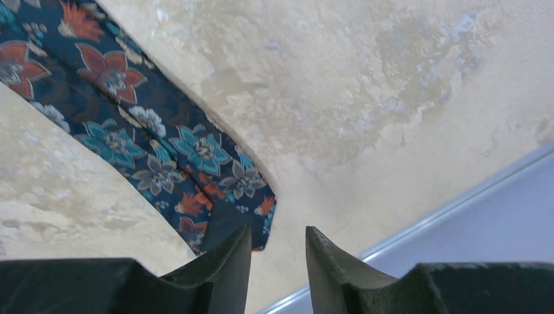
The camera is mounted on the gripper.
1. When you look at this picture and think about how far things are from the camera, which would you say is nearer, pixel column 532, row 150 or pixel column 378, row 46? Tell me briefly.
Pixel column 378, row 46, it seems.
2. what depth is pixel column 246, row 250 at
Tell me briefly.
12.8 cm.
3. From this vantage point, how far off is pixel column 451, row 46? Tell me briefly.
It's about 20.8 cm away.
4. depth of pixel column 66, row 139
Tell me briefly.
It's about 18.9 cm away.
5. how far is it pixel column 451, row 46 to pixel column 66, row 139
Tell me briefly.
28.1 cm
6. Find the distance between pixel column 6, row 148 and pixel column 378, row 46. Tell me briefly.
About 26.0 cm apart.
